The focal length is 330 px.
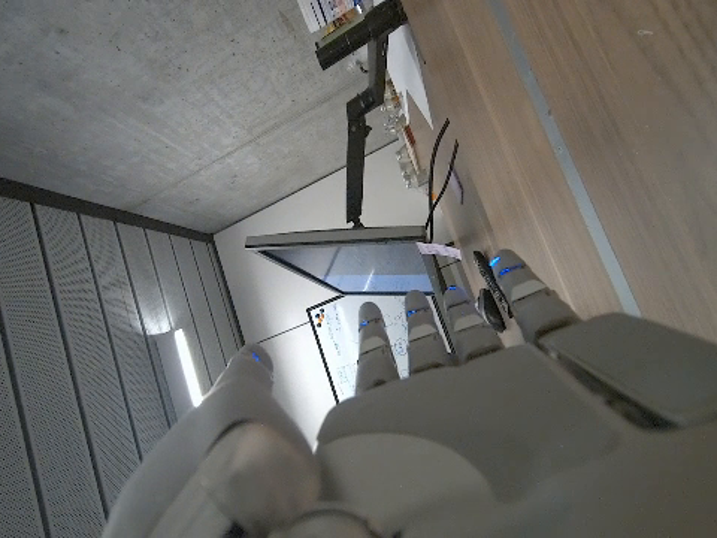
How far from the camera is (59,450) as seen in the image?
1.102 meters

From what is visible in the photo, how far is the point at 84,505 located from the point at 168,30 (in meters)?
1.544

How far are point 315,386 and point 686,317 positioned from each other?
2.308 meters

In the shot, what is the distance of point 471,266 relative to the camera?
1073 mm

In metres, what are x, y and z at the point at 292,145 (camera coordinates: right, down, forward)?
(-0.385, -0.641, 1.898)

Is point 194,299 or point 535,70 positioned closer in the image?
point 535,70

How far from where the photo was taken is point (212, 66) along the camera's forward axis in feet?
4.067

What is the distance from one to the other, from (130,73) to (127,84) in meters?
0.041

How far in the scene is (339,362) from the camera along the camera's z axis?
2093mm

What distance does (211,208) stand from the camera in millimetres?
2176

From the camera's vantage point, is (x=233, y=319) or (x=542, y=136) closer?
(x=542, y=136)

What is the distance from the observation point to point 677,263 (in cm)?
18.8

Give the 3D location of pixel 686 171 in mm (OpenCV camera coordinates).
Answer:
(149, -40, 164)

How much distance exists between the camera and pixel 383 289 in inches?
45.03

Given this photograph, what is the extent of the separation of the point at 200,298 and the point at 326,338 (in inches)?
34.91

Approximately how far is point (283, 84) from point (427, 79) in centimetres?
106.7

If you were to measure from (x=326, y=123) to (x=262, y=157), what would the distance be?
40.3 cm

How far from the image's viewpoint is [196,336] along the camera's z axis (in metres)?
1.994

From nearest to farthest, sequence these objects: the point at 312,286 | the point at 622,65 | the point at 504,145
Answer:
the point at 622,65
the point at 504,145
the point at 312,286

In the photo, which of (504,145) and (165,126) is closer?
(504,145)

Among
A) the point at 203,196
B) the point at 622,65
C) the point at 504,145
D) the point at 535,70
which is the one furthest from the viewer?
the point at 203,196

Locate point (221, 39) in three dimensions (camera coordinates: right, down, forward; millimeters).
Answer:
(-479, -730, 1159)

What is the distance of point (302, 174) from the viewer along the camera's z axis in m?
2.254
